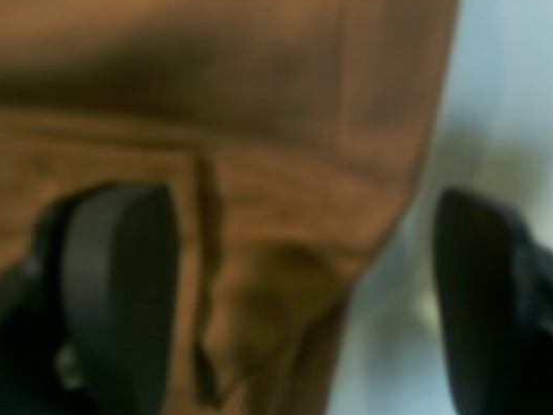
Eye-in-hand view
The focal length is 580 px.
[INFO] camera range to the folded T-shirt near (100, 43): 0.141 m
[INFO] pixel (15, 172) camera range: 0.143 m
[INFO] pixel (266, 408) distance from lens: 0.136 m
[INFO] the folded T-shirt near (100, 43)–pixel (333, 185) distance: 0.064 m
